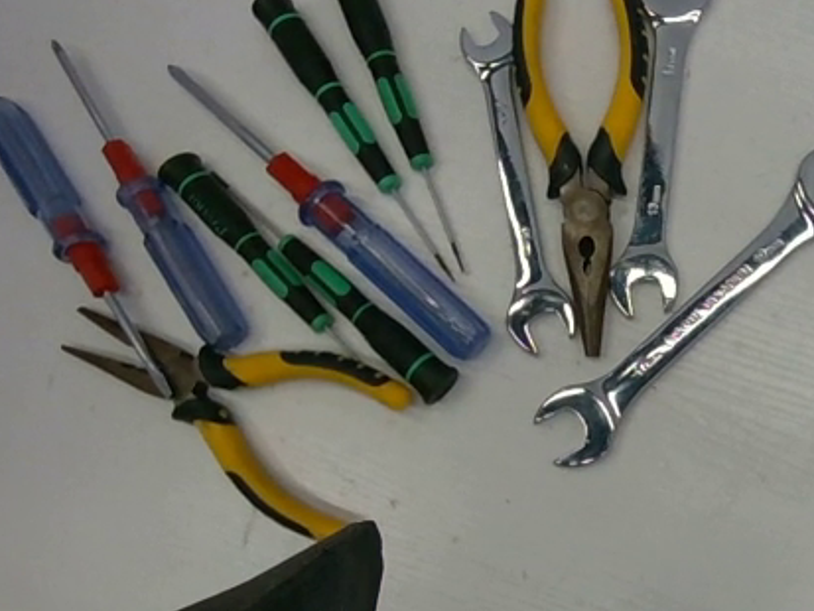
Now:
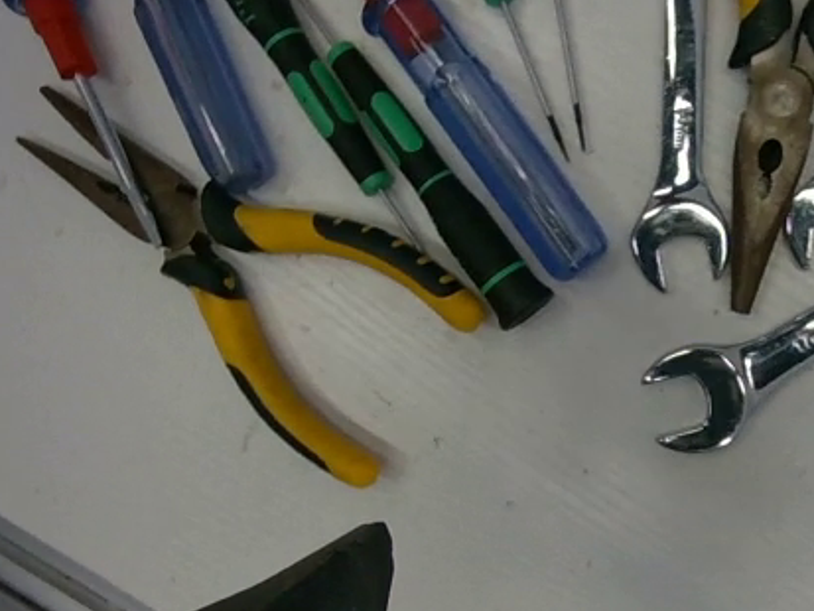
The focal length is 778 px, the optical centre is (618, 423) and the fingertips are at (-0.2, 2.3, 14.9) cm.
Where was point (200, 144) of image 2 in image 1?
[195, 320]
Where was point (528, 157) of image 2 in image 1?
[425, 282]
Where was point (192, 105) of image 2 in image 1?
[188, 295]
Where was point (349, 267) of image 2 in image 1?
[310, 384]
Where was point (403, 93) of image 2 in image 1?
[332, 259]
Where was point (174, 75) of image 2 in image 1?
[174, 278]
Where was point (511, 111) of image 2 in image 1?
[409, 255]
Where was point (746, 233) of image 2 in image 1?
[582, 301]
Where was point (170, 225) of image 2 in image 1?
[177, 381]
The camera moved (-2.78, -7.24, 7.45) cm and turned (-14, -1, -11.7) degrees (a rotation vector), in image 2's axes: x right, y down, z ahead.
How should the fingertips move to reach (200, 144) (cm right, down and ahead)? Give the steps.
Match in image 1: (195, 320)
Lens distortion: small
Corrected for the turn = (195, 320) rotated by (14, 1, 11.7) degrees = (231, 28)
Parallax in y = 28 - 144 = -116 px
Pixels from centre = 28 - 423 = -395 px
Depth = (focal length * move down - pixels from centre * move ahead) / parallax = (778 * (-7.24) - (-395) * 7.45) / (-116) = (-5632.72 - (-2942.75)) / (-116) = -2689.97 / (-116) = 23.2 cm
Right of the camera ~ -12.7 cm
Down from the camera ~ -8.4 cm
From the fingertips = (right, down, depth) - fingertips = (-12.7, -8.4, 23.2) - (-0.2, 2.3, 14.9) = (-12.5, -10.7, 8.3) cm
Is that point where the fingertips would close? no
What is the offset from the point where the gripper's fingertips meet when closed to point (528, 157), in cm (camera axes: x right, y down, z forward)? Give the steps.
Match in image 1: (425, 282)
Lens distortion: small
Corrected for the turn = (425, 282) rotated by (14, 1, 11.7) degrees = (479, 35)
Parallax in y = 35 - 157 = -122 px
Pixels from centre = 35 - 423 = -388 px
Depth = (focal length * move down - pixels from centre * move ahead) / parallax = (778 * (-7.24) - (-388) * 7.45) / (-122) = (-5632.72 - (-2890.6)) / (-122) = -2742.12 / (-122) = 22.5 cm
Right of the camera = (x - centre x) * depth / focal length = (528 - 618) * 22.5 / 778 = -2.6 cm
Down from the camera = (y - centre y) * depth / focal length = (157 - 423) * 22.5 / 778 = -7.7 cm
From the fingertips = (right, down, depth) - fingertips = (-2.6, -7.7, 22.5) - (-0.2, 2.3, 14.9) = (-2.4, -10.0, 7.6) cm
Is that point where the fingertips would close? no
